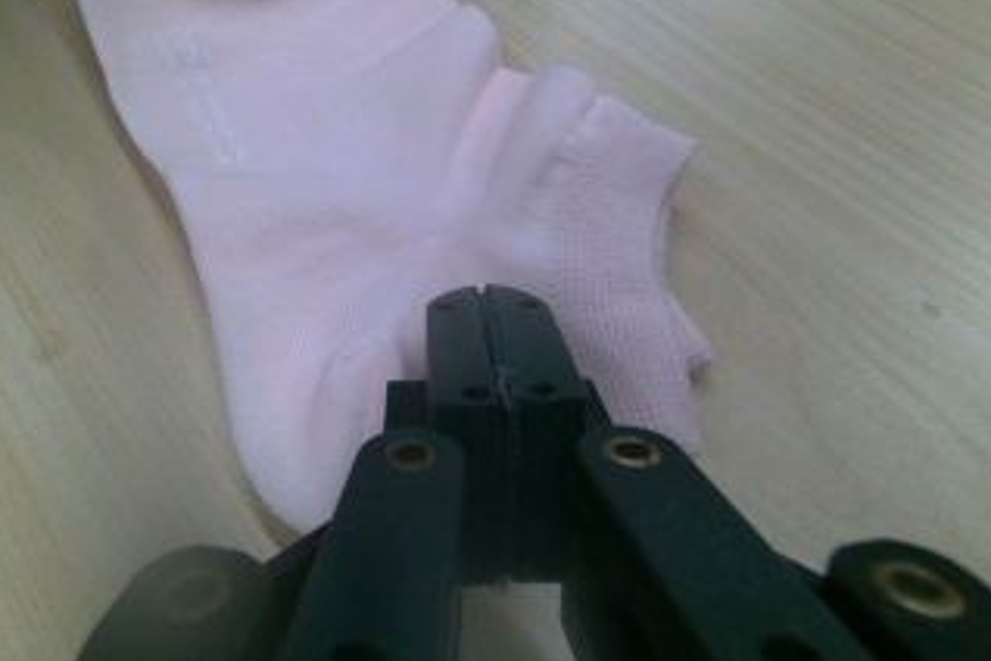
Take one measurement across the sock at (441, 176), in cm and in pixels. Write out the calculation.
Actual size ≈ 9.1 cm
Edge pixels: (188, 230), (664, 129)
Size in the image = √((664 − 188)² + (230 − 129)²) = 487 px
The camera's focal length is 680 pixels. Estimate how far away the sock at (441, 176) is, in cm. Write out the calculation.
Distance from the camera = focal length × actual size / size in the image = 680 × 9.1 / 487 = 12.7 cm
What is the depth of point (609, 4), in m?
0.18
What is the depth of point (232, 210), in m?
0.12
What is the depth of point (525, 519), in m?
0.07
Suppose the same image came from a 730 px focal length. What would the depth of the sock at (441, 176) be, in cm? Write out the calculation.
Distance from the camera = focal length × actual size / size in the image = 730 × 9.1 / 487 = 13.6 cm
